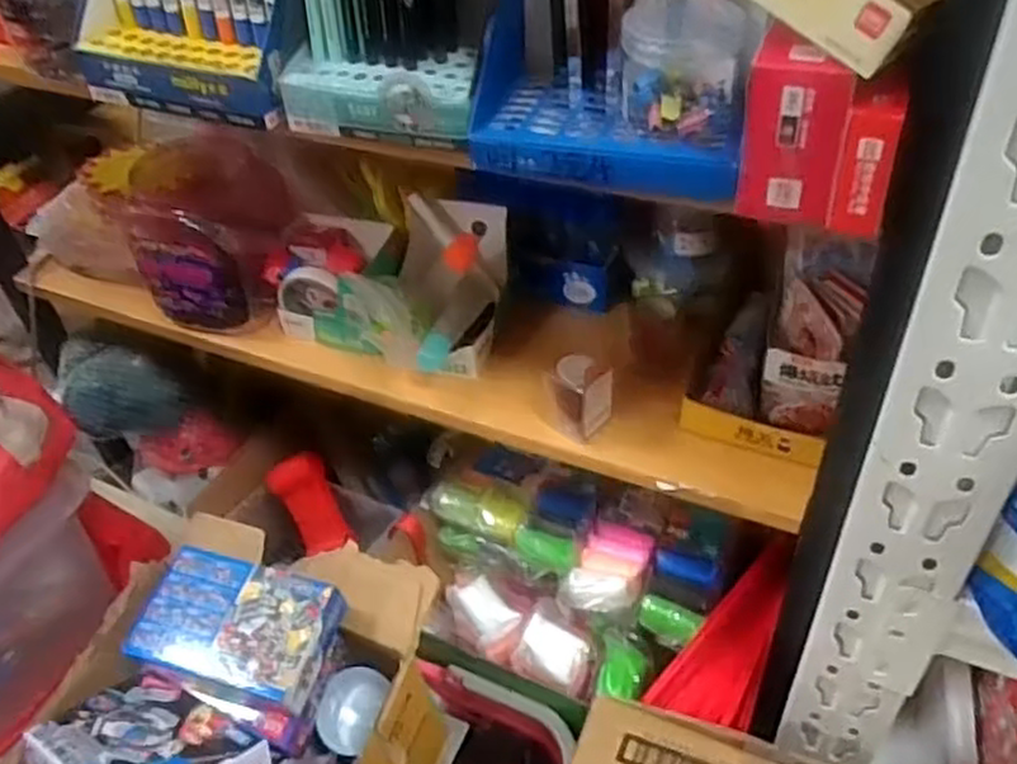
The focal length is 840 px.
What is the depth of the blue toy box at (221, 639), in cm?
68.6
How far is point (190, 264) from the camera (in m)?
0.781
